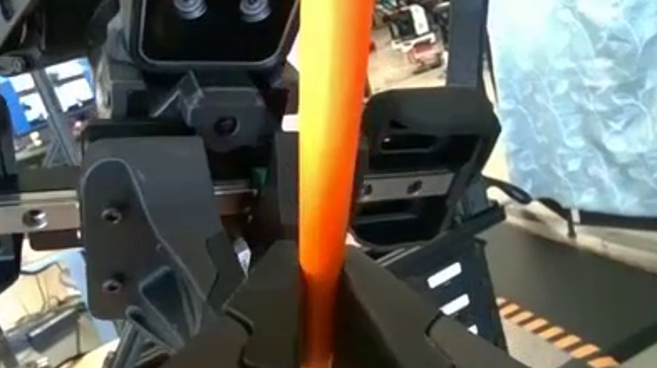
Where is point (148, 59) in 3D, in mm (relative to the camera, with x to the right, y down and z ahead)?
(-53, -37, 154)

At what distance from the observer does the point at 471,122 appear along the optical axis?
0.18m

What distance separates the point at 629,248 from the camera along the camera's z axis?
2.16m

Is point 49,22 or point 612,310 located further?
point 612,310

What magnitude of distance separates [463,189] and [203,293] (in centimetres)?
11.8

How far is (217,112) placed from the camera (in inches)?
6.23

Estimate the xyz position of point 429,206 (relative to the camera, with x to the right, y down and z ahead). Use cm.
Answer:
(3.7, 0.8, 20.9)

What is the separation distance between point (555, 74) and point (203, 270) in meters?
2.21

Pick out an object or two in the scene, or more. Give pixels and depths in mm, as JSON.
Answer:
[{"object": "orange handle", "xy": [315, 271], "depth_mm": 89}]

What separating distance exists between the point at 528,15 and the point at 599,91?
36.7cm

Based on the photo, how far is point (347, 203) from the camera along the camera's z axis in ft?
0.29

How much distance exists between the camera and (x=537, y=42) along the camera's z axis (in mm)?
2109

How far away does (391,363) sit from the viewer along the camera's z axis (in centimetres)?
7.4

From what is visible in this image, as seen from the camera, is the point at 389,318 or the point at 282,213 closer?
the point at 389,318

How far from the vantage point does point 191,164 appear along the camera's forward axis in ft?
0.44

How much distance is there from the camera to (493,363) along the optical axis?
6.5 centimetres

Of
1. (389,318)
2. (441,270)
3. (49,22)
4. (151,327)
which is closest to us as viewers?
(389,318)

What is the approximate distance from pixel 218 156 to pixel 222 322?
0.332 feet
